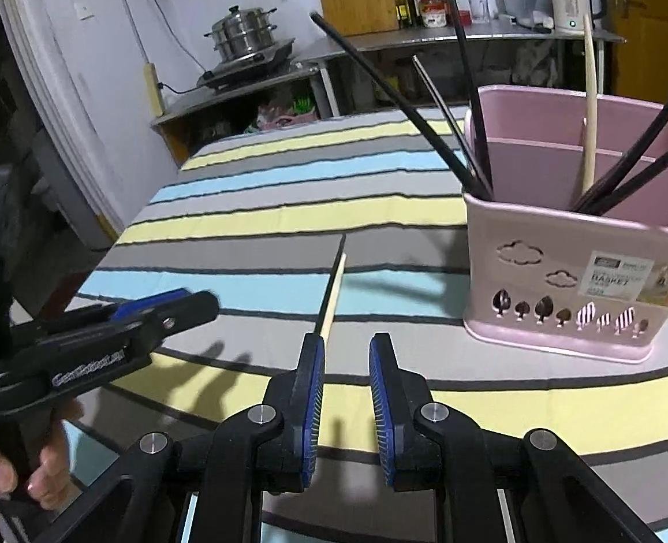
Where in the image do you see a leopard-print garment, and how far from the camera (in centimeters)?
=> I can't tell, because I don't see any leopard-print garment.
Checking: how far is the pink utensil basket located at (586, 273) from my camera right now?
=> Depth: 15.2 cm.
